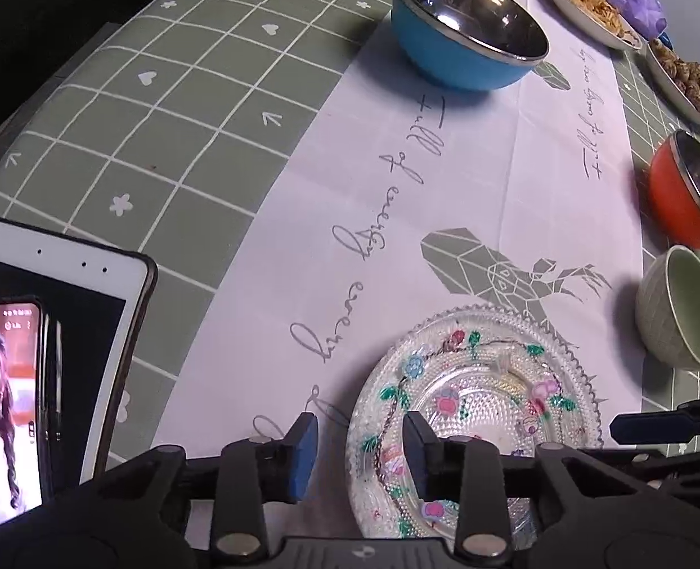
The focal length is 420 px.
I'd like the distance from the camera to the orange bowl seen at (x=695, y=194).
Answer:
27.6 cm.
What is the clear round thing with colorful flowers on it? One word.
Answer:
Plate
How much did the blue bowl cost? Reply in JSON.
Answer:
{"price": null, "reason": "The photo doesn't show what the bowl cost."}
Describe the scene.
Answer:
A table is covered with a green and white checked cloth that has a pale band with handwriting-style text and a geometric deer design. On it are a clear patterned plate with colorful flowers, several bowls, dishes of food and some electronic devices. Dark gripper parts are visible along the bottom edge.
